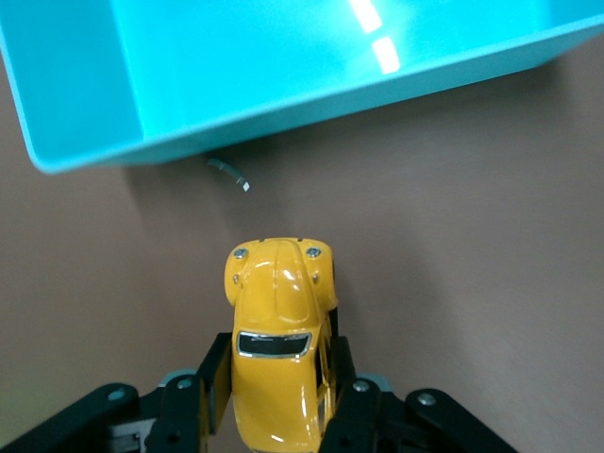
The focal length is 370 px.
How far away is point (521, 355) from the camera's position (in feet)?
0.89

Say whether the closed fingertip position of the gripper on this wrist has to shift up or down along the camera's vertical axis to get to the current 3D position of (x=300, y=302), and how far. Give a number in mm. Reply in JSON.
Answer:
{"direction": "up", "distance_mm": 32}

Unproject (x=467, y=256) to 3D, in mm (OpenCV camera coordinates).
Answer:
(121, 19, 271)

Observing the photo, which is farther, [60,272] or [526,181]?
[60,272]

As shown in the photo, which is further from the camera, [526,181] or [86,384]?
[86,384]

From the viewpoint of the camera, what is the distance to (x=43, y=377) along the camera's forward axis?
0.35 meters

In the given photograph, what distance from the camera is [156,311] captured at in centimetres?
32.3

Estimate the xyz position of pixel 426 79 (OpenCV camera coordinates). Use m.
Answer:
(0.068, -0.085, 0.206)

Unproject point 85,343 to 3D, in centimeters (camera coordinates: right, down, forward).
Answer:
(-20.6, 10.6, 34.1)

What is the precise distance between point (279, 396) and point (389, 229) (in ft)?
0.55

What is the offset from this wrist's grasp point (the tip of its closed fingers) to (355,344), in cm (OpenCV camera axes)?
(5.1, 3.0, 13.0)

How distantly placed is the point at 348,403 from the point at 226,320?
0.22 m

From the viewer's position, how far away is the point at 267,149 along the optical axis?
290 mm

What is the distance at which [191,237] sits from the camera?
309 millimetres

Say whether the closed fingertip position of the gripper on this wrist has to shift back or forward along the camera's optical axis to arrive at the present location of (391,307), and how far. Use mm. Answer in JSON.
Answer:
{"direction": "forward", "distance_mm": 121}

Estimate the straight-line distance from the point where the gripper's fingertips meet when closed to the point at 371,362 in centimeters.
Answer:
15.0

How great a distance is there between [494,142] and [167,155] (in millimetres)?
235

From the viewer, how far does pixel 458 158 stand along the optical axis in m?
0.26

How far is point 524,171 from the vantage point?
0.26 metres

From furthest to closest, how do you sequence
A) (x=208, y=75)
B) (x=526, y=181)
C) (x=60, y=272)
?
(x=60, y=272) > (x=208, y=75) > (x=526, y=181)

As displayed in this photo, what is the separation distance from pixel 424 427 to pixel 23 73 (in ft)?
0.79

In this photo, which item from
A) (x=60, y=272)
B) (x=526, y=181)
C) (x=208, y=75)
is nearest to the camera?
(x=526, y=181)

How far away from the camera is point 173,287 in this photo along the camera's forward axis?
1.042 feet

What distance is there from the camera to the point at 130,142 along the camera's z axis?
28.0cm

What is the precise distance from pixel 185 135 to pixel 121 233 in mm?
165
